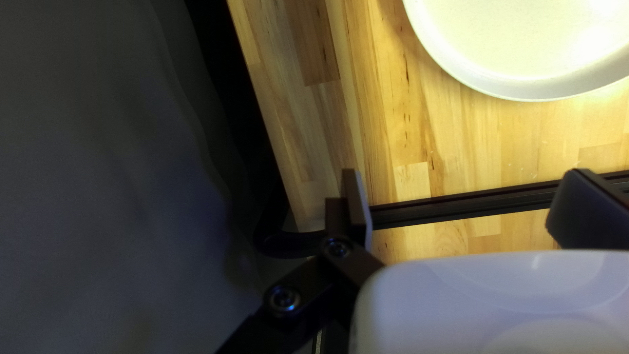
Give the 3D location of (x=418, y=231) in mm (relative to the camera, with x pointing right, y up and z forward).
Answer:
(120, -52, 396)

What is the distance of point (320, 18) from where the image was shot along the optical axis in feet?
0.992

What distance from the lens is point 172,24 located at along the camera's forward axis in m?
0.394

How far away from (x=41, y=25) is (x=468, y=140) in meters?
0.366

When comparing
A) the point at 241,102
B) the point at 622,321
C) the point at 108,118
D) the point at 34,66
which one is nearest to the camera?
the point at 622,321

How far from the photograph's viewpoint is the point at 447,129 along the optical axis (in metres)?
0.337

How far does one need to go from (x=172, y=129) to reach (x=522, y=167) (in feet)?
1.194

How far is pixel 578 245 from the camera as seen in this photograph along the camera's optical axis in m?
0.132

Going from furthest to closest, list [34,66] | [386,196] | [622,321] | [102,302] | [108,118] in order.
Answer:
[386,196]
[108,118]
[102,302]
[34,66]
[622,321]

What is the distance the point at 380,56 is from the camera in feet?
1.023

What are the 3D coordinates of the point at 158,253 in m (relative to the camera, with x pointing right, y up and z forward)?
(-0.148, -0.065, 0.335)

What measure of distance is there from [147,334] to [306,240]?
0.173 meters

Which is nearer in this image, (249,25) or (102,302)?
(102,302)

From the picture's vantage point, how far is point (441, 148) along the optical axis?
0.347 m

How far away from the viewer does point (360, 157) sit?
0.360 metres

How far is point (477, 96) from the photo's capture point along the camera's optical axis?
32.0 centimetres

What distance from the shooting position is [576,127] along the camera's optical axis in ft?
1.062

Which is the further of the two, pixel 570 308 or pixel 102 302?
pixel 102 302

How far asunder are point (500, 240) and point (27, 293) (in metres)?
0.428

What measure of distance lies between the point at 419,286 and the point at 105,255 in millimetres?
282

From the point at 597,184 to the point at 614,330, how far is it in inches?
3.37

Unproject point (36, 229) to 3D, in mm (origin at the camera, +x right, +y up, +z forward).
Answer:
(-185, -29, 234)
